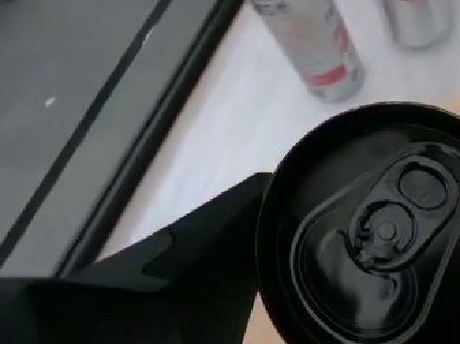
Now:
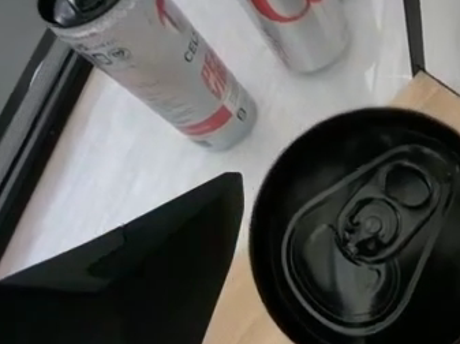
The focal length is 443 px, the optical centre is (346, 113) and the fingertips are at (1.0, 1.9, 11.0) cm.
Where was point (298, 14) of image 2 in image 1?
out of view
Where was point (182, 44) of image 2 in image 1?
[325, 7]
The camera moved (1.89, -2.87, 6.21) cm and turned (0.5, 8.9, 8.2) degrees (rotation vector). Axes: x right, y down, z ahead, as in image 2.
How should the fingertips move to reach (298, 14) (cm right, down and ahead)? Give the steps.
Same point in image 1: out of view, so can't triangulate
Estimated depth ≈ 29.4 cm
Right of the camera = (x - centre x) · depth / focal length = (298 - 346) · 29.4 / 443 = -3.2 cm
Down from the camera = (y - centre y) · depth / focal length = (14 - 113) · 29.4 / 443 = -6.6 cm
Offset = (right, down, depth) - fingertips = (-3.2, -6.6, 29.4) - (1.0, 1.9, 11.0) = (-4.2, -8.5, 18.4) cm
Between the fingers? no
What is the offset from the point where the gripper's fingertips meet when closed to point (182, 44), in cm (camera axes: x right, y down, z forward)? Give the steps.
Same point in image 1: (325, 7)
Lens distortion: small
With the camera's turn undone = (325, 7) rotated by (-0.5, -8.9, -8.2) degrees = (240, 18)
Shift in x = 240 - 182 = 58 px
Pixels from centre = 240 - 346 = -106 px
Depth = (focal length · move right - pixels from centre · move ahead) / shift = (443 · 1.89 - (-106) · 6.21) / 58 = (837.27 - (-658.26)) / 58 = 1495.53 / 58 = 25.8 cm
Right of the camera = (x - centre x) · depth / focal length = (182 - 346) · 25.8 / 443 = -9.6 cm
Down from the camera = (y - centre y) · depth / focal length = (44 - 113) · 25.8 / 443 = -4.0 cm
Offset = (right, down, depth) - fingertips = (-9.6, -4.0, 25.8) - (1.0, 1.9, 11.0) = (-10.6, -5.9, 14.8) cm
Between the fingers? no
